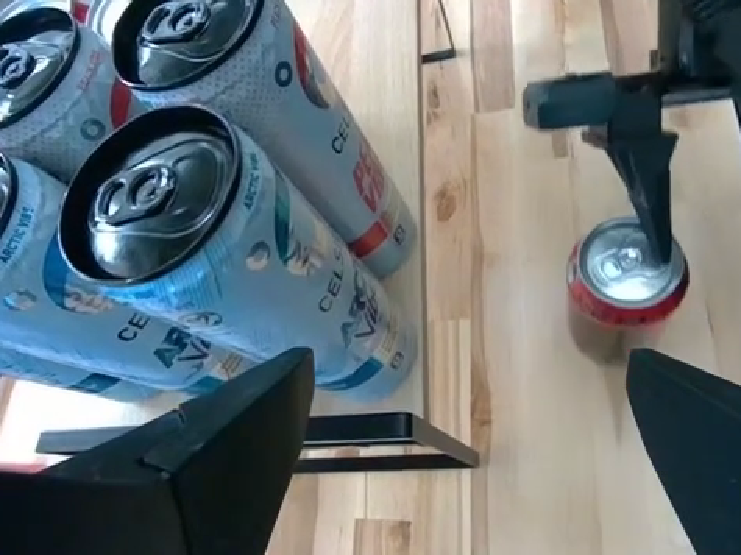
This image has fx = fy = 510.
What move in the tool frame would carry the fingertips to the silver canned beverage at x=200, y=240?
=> left 64 mm / up 25 mm / forward 18 mm
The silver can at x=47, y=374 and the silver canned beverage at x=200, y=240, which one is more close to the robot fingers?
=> silver canned beverage
